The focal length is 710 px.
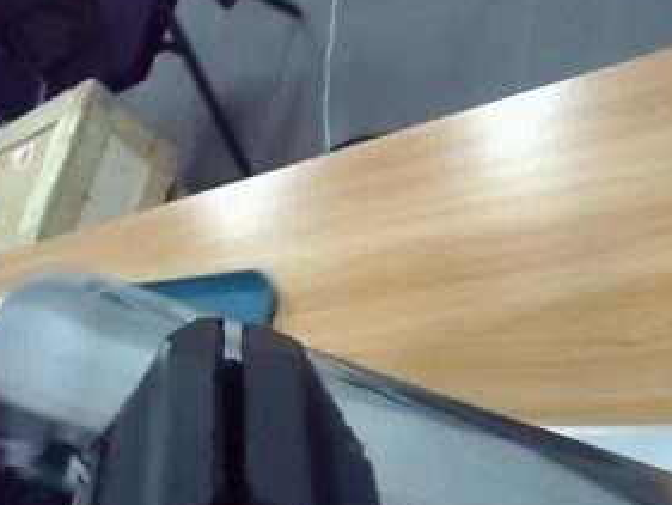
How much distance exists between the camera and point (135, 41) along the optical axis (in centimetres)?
171.8

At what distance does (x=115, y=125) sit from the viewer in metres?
1.471

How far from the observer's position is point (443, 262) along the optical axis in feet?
1.680

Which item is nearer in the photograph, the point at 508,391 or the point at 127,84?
the point at 508,391

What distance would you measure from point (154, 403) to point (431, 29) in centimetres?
195.0

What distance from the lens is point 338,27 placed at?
2.171 m

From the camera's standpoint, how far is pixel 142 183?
149.9cm

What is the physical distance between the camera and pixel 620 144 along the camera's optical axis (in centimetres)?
48.8

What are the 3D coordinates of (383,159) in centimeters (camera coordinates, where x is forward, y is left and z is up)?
(59.9, -3.6, 7.2)

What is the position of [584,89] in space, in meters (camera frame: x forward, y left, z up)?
(0.528, -0.160, 0.103)

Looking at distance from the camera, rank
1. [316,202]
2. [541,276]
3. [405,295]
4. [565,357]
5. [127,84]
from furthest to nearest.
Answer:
[127,84] → [316,202] → [405,295] → [541,276] → [565,357]

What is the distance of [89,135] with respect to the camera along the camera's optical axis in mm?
1389

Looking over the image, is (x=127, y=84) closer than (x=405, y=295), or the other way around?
(x=405, y=295)

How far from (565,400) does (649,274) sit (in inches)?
3.31

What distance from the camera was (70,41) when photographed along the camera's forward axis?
1.758 meters

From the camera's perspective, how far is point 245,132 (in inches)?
86.06

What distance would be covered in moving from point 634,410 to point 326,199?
302mm

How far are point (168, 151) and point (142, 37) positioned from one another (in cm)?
30.2

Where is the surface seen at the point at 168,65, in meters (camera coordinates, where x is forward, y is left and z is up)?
(2.658, 0.606, 0.669)

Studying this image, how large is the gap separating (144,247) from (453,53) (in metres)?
1.294

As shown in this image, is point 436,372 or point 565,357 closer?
point 565,357

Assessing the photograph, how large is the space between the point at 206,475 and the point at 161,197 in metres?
1.527

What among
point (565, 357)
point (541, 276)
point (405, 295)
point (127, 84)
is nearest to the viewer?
point (565, 357)
